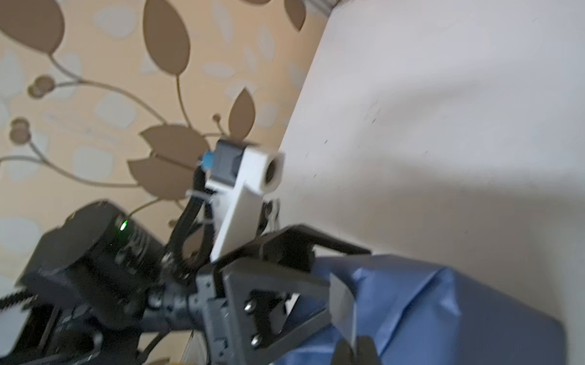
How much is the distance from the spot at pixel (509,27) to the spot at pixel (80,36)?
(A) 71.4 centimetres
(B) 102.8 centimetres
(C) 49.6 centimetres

(A)

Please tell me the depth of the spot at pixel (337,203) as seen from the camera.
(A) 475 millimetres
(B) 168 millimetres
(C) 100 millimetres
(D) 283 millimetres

(A)

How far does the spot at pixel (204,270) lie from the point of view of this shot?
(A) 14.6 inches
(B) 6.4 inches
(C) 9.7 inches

(C)

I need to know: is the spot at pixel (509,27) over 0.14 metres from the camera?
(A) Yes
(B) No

(A)

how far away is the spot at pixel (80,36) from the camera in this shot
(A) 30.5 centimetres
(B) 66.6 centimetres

(B)

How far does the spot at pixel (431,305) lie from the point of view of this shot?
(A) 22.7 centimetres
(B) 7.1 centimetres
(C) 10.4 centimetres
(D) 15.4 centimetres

(D)

